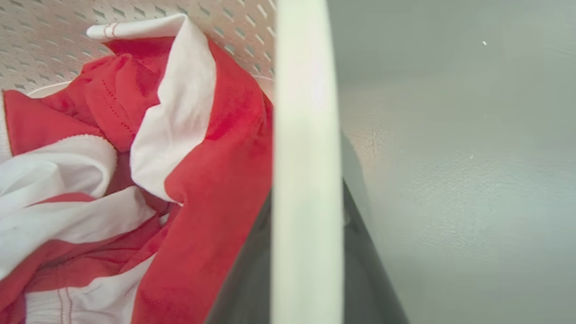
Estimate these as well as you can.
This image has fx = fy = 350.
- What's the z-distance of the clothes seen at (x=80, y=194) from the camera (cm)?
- 16.9cm
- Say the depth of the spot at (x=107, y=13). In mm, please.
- 208mm
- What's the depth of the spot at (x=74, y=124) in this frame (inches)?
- 7.8in
